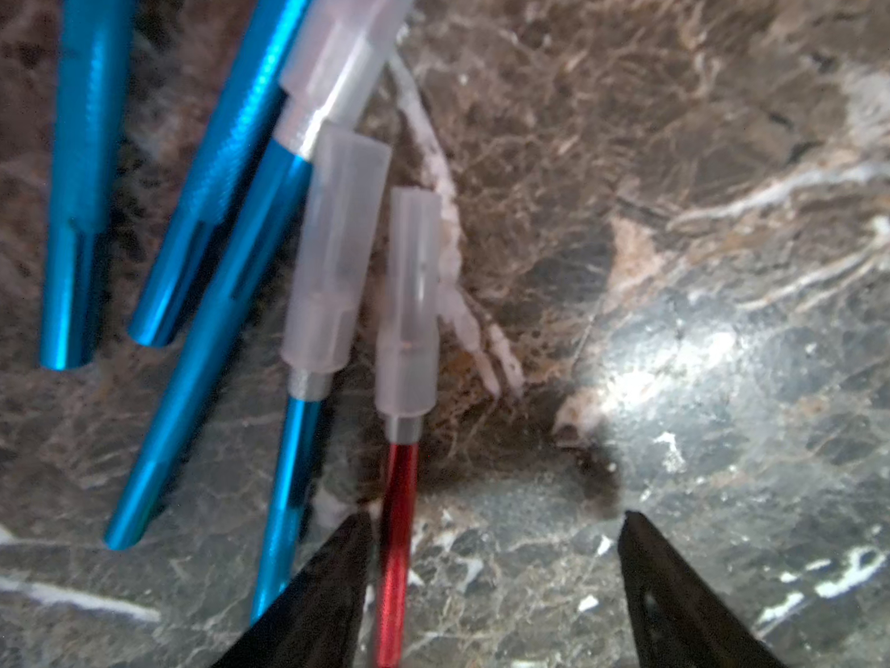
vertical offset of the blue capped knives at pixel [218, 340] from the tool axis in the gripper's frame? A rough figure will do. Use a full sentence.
For the arm to point straight at the blue capped knives at pixel [218, 340], its up/down shift in the gripper's own frame is 5 centimetres up.
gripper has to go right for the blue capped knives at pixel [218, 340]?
no
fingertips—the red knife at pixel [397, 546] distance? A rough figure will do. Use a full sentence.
The straight-line distance between the gripper tips and the red knife at pixel [397, 546] is 2 centimetres.
